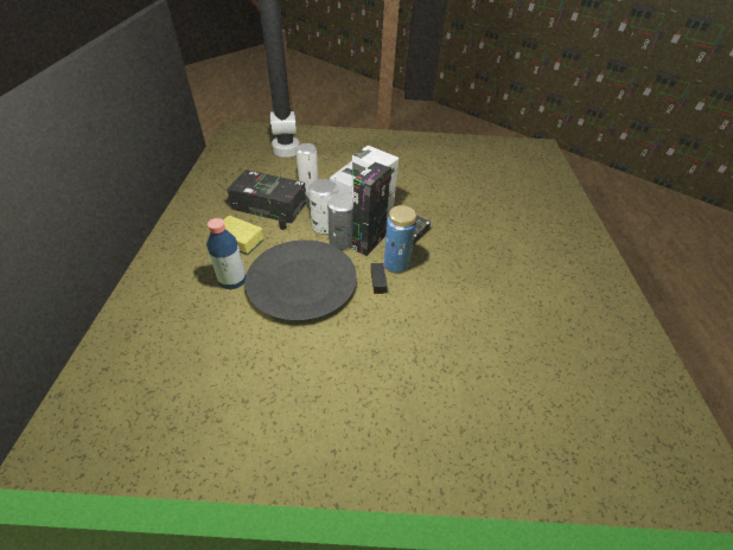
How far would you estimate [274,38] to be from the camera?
101.8 cm

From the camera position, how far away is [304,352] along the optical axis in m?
0.762

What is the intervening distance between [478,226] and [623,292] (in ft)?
1.182

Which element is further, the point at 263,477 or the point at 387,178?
the point at 387,178

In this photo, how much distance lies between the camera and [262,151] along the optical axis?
1270 millimetres

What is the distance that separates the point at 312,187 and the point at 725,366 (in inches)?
74.74

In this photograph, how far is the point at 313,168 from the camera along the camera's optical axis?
3.458 feet

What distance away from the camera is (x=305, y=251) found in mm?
942

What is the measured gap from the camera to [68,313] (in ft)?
2.775

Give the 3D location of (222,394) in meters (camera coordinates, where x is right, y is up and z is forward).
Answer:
(-0.252, -0.208, 0.697)

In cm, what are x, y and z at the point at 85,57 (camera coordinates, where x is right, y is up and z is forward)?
(-59.8, 46.4, 85.8)

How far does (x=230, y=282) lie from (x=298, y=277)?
0.143m

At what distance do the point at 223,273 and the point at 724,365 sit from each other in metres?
2.039

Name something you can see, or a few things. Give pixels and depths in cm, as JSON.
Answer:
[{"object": "block", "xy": [378, 279], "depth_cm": 87.2}, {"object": "bottle", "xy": [225, 255], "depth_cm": 79.6}, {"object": "can", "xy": [307, 164], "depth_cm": 103.7}]

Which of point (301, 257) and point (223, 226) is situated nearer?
point (223, 226)

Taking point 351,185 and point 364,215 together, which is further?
point 351,185

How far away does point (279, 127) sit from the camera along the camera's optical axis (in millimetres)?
1182

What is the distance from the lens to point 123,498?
0.893 ft
